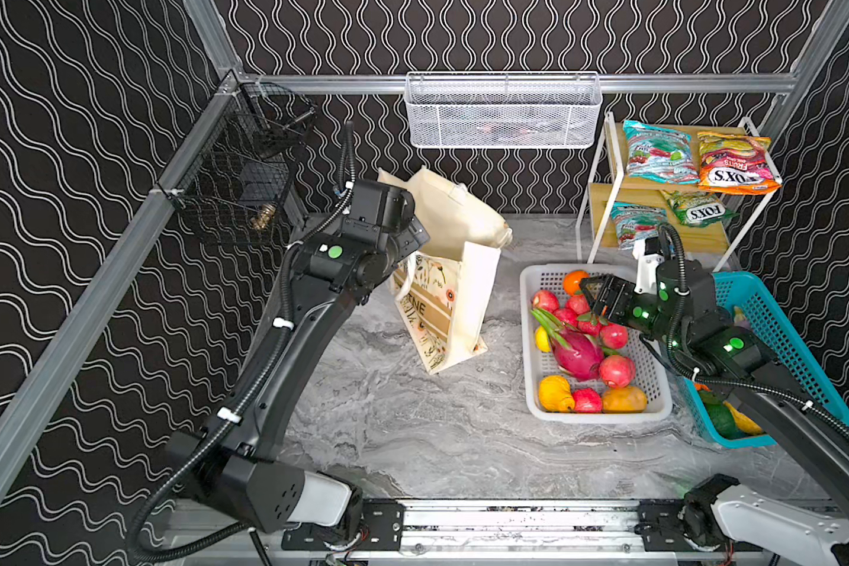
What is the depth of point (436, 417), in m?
0.883
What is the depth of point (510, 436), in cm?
85.9
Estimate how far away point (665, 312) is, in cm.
58.1
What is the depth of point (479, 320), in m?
0.893
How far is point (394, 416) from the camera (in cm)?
88.3
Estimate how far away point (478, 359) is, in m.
0.960
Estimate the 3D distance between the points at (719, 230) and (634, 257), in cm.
41.5
